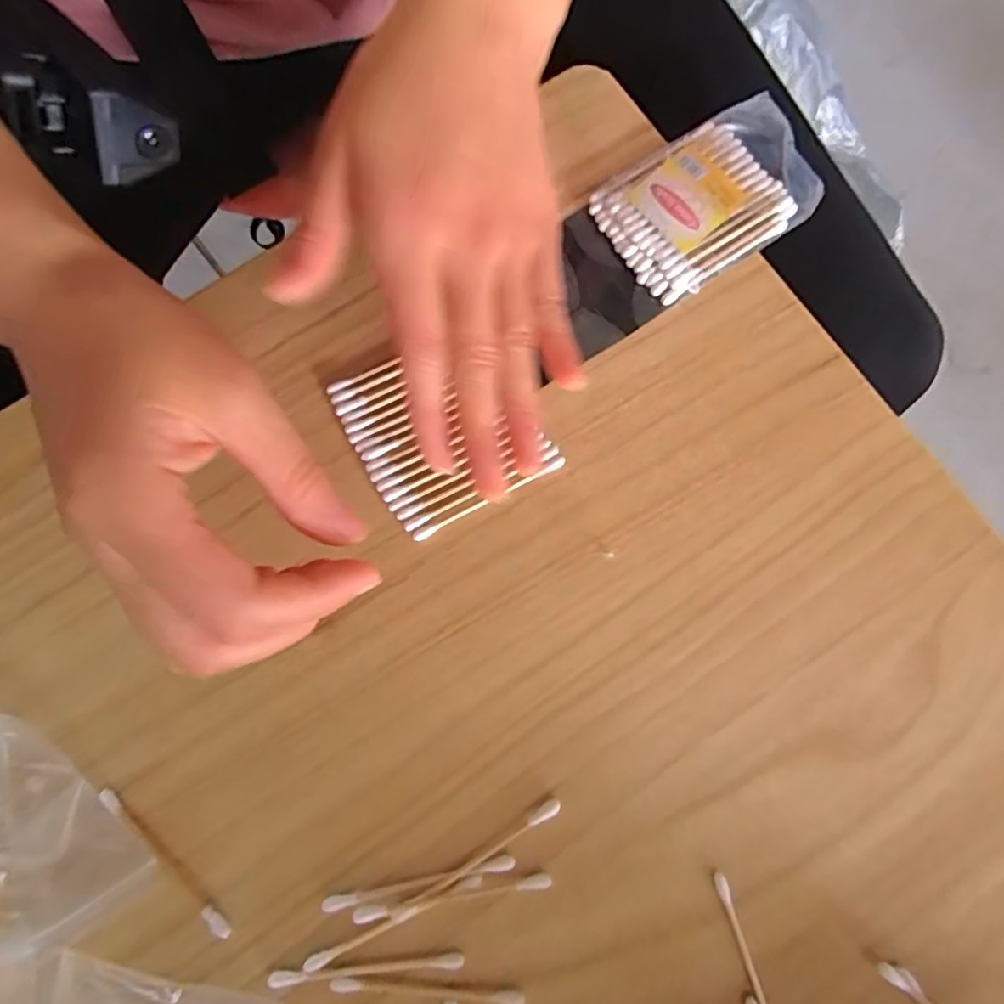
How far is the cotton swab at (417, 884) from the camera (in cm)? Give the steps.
Edge pixels: (320, 907), (514, 860)
Actual size ~ 7.4 cm
Size in pixels = sqrt((514 - 320)**2 + (907 - 860)**2) = 200 px
Focal length ~ 590 px
Depth = focal length * actual size / size in pixels = 590 * 7.4 / 200 = 21.8 cm
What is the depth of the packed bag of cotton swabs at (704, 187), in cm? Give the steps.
Edge pixels: (615, 252), (795, 141)
Actual size ~ 9.7 cm
Size in pixels = sqrt((795 - 615)**2 + (252 - 141)**2) = 211 px
Depth = focal length * actual size / size in pixels = 590 * 9.7 / 211 = 27.1 cm
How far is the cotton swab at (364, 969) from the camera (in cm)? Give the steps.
Edge pixels: (267, 980), (464, 959)
Actual size ~ 7.2 cm
Size in pixels = sqrt((464 - 267)**2 + (980 - 959)**2) = 198 px
Depth = focal length * actual size / size in pixels = 590 * 7.2 / 198 = 21.5 cm
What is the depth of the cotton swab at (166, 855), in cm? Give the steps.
Edge pixels: (105, 787), (229, 937)
Actual size ~ 7.2 cm
Size in pixels = sqrt((229 - 105)**2 + (937 - 787)**2) = 195 px
Depth = focal length * actual size / size in pixels = 590 * 7.2 / 195 = 21.8 cm
